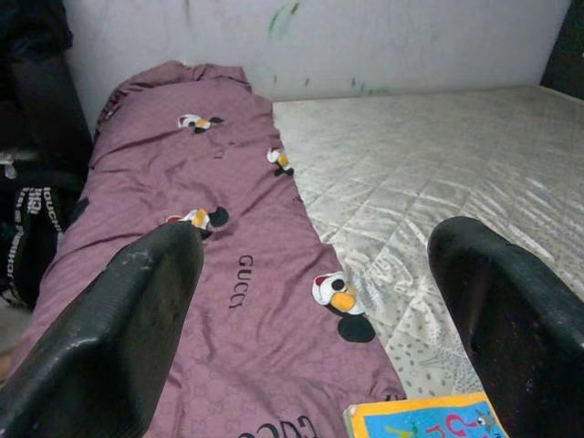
Of pixel 28,364 and pixel 544,217, the one farther from the camera is pixel 544,217.
Of pixel 559,215 and pixel 164,103, the one farther from the camera is pixel 164,103.
Of pixel 355,401 and pixel 224,249, the one farther from the camera is pixel 224,249.
The image puts pixel 258,282 at a depth of 57.7 cm.
